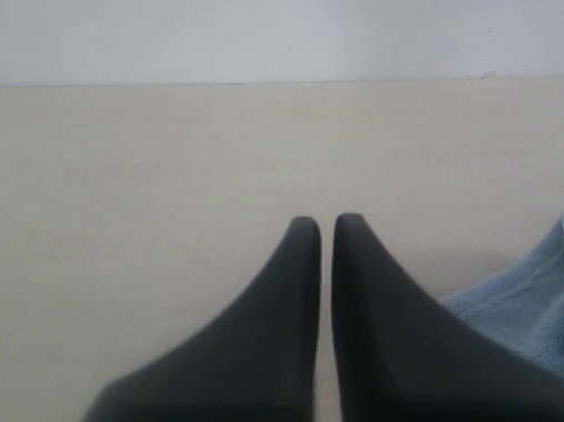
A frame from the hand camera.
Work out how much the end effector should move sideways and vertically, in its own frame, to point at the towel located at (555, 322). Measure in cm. right 14.9 centimeters, down 17.1 centimeters
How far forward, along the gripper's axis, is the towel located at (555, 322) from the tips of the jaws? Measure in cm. 19.5 centimeters
